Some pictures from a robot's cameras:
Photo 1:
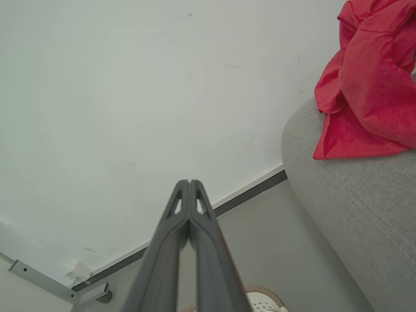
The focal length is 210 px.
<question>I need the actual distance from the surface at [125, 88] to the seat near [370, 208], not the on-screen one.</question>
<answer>0.592 m</answer>
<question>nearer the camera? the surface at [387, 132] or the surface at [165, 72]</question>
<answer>the surface at [387, 132]</answer>
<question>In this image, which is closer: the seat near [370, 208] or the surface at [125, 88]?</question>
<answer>the seat near [370, 208]</answer>
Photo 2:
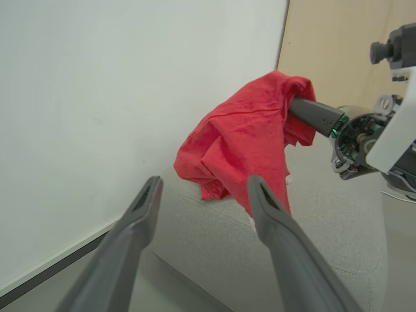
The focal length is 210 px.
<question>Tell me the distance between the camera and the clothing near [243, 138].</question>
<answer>0.199 m</answer>
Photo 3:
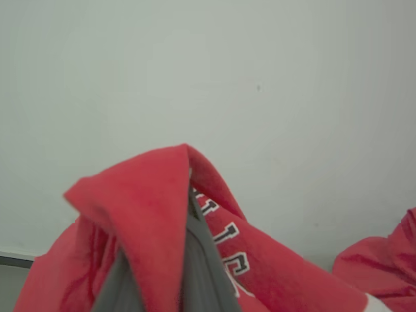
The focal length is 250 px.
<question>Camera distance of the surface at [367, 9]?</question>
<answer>0.510 m</answer>
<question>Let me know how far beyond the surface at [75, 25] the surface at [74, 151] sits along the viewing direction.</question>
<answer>0.098 m</answer>
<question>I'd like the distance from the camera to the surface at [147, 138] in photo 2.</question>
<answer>0.779 m</answer>
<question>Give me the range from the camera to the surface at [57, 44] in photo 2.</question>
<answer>0.475 m</answer>
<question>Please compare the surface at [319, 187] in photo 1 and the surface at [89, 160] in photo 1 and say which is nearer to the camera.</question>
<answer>the surface at [319, 187] in photo 1</answer>
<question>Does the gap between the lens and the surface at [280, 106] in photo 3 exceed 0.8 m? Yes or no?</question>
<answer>no</answer>
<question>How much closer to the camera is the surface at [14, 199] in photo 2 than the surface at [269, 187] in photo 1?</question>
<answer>0.309 m</answer>
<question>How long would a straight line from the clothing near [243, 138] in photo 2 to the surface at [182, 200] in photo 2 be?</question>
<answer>0.345 m</answer>
